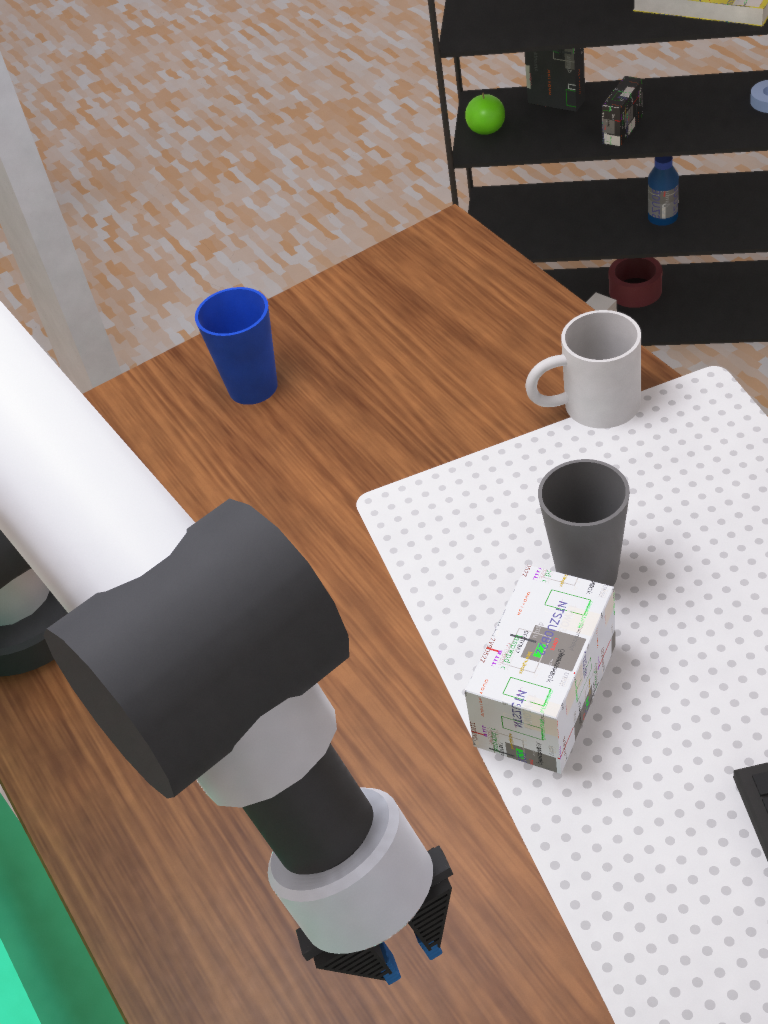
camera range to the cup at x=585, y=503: 107.7 cm
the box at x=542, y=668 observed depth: 95.7 cm
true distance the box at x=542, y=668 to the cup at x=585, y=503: 17.4 cm
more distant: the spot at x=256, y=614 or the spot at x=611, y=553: The spot at x=611, y=553
